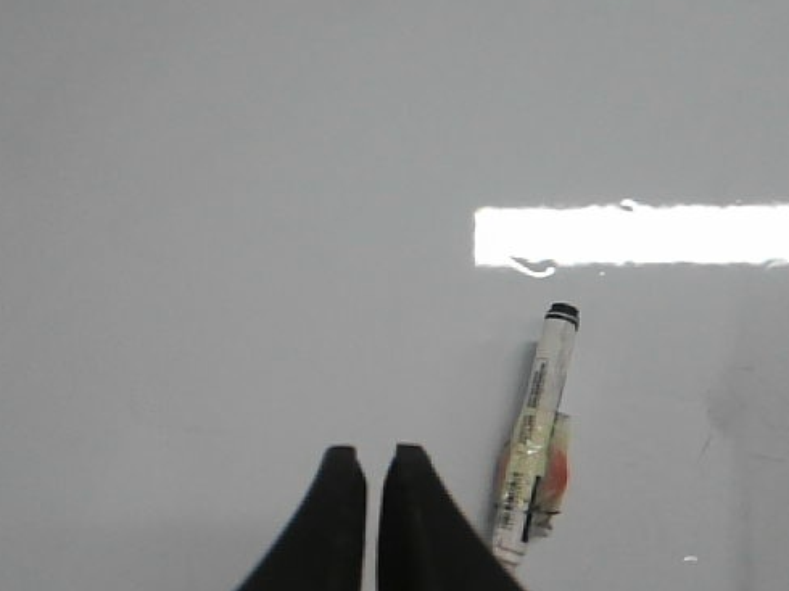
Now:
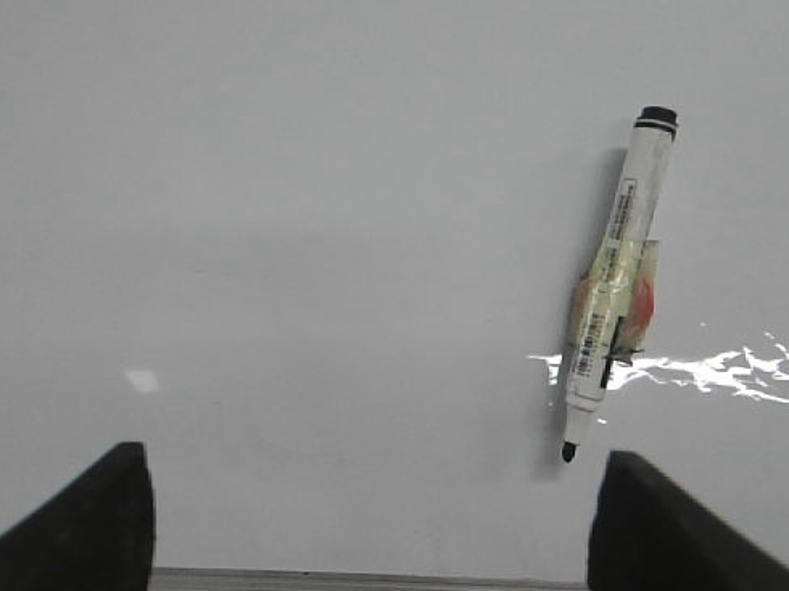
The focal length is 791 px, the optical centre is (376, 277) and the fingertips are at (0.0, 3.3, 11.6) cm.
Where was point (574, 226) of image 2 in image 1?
[497, 402]
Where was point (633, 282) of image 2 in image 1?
[548, 446]
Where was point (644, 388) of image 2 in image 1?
[564, 548]
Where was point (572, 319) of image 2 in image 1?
[497, 483]
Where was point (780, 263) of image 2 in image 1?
[674, 444]
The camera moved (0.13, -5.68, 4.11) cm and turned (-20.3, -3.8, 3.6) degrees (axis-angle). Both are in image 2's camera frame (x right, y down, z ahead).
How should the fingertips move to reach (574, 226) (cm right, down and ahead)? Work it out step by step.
Match in image 1: (497, 402)
Lens distortion: small
With the camera's turn undone = (497, 402) rotated by (20.3, 3.8, -3.6) degrees = (552, 109)
Shift in y = 109 − 226 = -117 px
Pixels from centre = 109 − 277 = -168 px
Depth = (focal length × move down − pixels from centre × move ahead) / shift = (791 × (-5.68) − (-168) × 4.11) / (-117) = (-4492.88 − (-690.48)) / (-117) = -3802.4 / (-117) = 32.5 cm
Right of the camera = (x − centre x) × depth / focal length = (574 − 376) × 32.5 / 791 = 8.1 cm
Down from the camera = (y − centre y) × depth / focal length = (226 − 277) × 32.5 / 791 = -2.1 cm
Offset = (right, down, depth) − fingertips = (8.1, -2.1, 32.5) − (0.0, 3.3, 11.6) = (8.1, -5.4, 20.9) cm
Is that point where the fingertips would close? no
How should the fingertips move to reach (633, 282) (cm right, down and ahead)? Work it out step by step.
Match in image 1: (548, 446)
Lens distortion: small
With the camera's turn undone = (548, 446) rotated by (20.3, 3.8, -3.6) degrees = (604, 150)
Shift in y = 150 − 282 = -132 px
Pixels from centre = 150 − 277 = -127 px
Depth = (focal length × move down − pixels from centre × move ahead) / shift = (791 × (-5.68) − (-127) × 4.11) / (-132) = (-4492.88 − (-521.97)) / (-132) = -3970.91 / (-132) = 30.1 cm
Right of the camera = (x − centre x) × depth / focal length = (633 − 376) × 30.1 / 791 = 9.8 cm
Down from the camera = (y − centre y) × depth / focal length = (282 − 277) × 30.1 / 791 = 0.2 cm
Offset = (right, down, depth) − fingertips = (9.8, 0.2, 30.1) − (0.0, 3.3, 11.6) = (9.8, -3.1, 18.5) cm
Is that point where the fingertips would close? no
